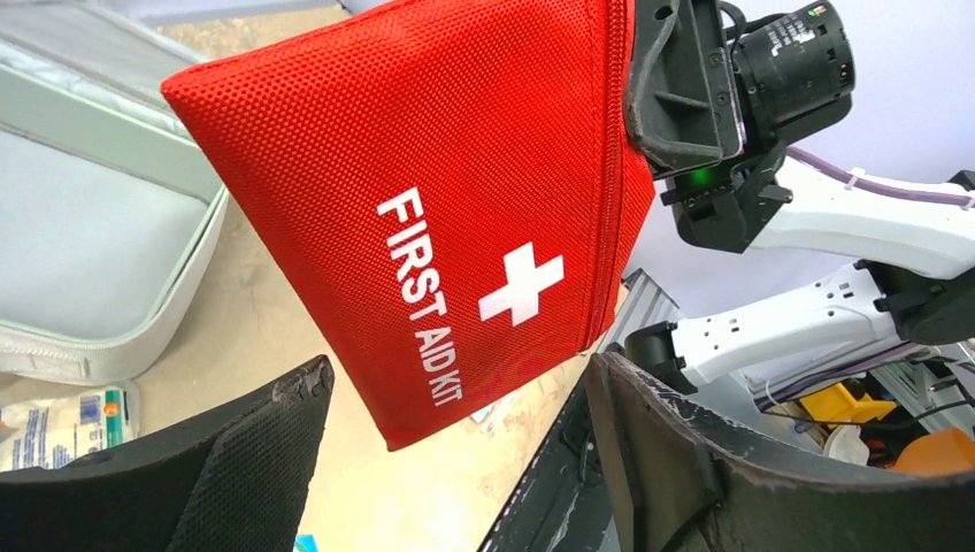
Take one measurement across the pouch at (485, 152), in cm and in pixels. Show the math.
Physical size ≈ 11.2 cm
Opposite edges: (281, 267), (627, 73)
Apparent size = sqrt((627 - 281)^2 + (267 - 73)^2) = 397 px
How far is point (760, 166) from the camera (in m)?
0.320
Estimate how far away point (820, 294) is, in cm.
47.8
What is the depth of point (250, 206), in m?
0.105
